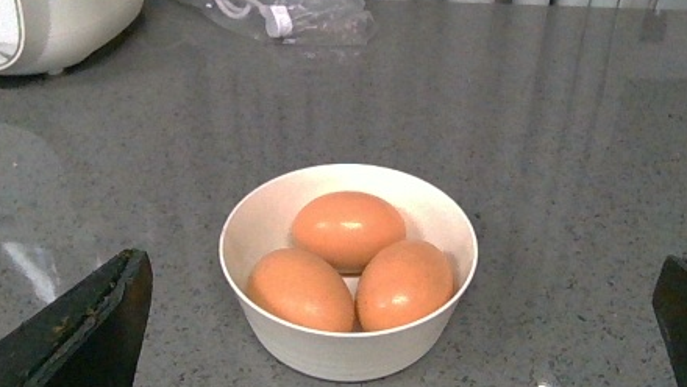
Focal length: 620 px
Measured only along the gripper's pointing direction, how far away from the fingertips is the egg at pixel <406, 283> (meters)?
0.123 meters

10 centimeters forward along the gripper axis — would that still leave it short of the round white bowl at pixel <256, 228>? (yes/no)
yes

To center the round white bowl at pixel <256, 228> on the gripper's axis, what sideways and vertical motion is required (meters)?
left: 0.052 meters, down: 0.131 meters

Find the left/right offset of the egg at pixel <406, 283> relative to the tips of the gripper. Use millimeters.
right: 19 millimeters

